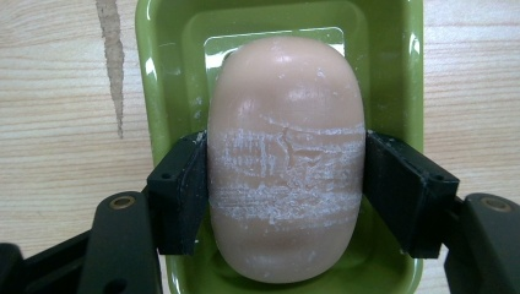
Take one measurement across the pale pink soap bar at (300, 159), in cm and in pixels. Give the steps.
True span: about 4.8 cm
Endpoints: (209, 159), (363, 159)
Span in the image = 363 - 209 = 154 px
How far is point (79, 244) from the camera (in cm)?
6.3
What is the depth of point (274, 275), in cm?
8.4
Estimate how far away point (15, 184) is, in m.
0.126
